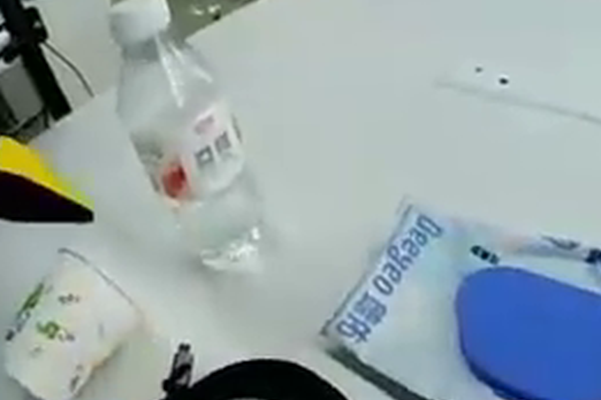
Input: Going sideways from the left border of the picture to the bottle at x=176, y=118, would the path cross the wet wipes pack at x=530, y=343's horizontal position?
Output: No
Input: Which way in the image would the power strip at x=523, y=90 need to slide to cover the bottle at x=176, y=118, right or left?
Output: Left
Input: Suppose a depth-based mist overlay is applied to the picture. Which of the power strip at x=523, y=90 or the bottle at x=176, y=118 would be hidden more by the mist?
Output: The power strip
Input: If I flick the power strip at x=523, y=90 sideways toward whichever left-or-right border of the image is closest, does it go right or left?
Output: Right
